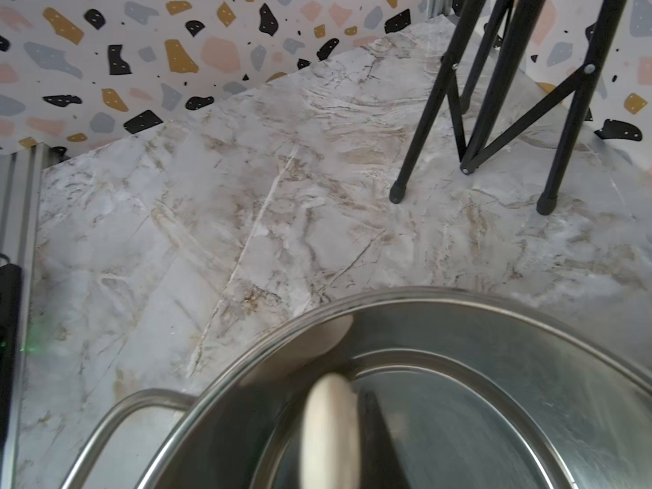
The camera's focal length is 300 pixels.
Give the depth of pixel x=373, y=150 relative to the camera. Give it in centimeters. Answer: 40.1
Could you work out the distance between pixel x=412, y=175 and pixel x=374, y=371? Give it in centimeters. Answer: 22.4
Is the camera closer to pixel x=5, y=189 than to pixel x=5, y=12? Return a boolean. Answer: False
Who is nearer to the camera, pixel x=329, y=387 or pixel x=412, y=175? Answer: pixel x=329, y=387
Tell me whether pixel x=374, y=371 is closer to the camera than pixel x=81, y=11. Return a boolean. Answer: True
